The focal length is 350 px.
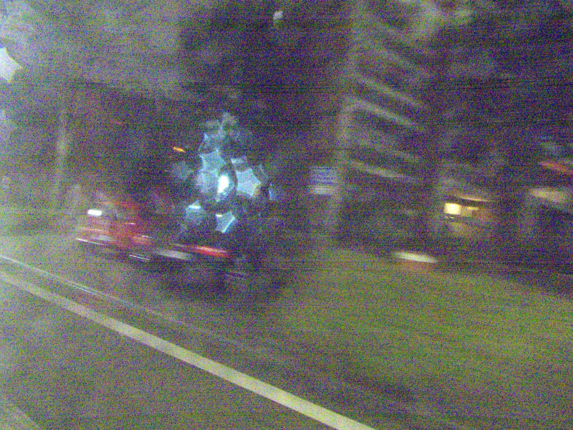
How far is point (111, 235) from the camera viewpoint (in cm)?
908

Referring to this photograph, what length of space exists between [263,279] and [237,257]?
3195 millimetres

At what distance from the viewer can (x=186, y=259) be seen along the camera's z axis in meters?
6.10

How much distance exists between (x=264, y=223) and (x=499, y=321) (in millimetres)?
14147

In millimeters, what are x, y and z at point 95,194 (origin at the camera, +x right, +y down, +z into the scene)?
(-23423, -2393, 43497)

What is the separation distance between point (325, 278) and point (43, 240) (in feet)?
35.6

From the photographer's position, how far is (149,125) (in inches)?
738

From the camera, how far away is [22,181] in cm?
3957

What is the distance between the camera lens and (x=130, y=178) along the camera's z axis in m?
17.3

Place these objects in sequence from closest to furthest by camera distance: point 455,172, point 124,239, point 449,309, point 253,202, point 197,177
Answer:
point 449,309
point 124,239
point 197,177
point 455,172
point 253,202

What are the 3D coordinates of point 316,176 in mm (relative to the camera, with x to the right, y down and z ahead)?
(742, -933, 8885)

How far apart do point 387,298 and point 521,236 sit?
16.4 metres

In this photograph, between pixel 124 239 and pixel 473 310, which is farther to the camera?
pixel 124 239

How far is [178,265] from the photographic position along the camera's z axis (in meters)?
6.10

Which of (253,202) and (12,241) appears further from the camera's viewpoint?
(253,202)

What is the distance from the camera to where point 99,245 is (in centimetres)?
908

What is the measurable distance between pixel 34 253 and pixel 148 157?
9.41 m

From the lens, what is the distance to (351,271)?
17.0ft

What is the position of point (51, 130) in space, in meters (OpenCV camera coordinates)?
(-26.95, -9.31, 40.90)

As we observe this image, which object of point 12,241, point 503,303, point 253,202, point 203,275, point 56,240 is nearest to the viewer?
point 503,303

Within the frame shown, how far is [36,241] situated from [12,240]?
629 millimetres

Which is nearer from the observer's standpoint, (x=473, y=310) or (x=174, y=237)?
(x=473, y=310)

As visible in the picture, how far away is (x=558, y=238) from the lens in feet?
47.8
